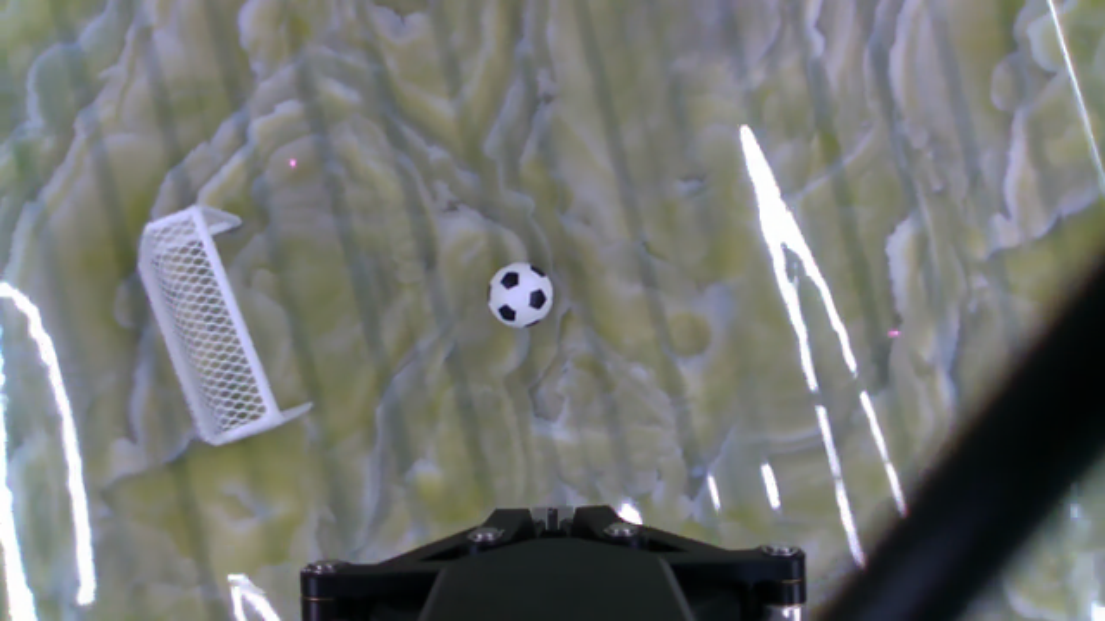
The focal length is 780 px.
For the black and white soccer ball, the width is 0.03 m.
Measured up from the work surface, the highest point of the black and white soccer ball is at 0.03 m.
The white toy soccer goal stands 0.06 m high.
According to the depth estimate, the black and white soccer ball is 0.41 m from the camera.
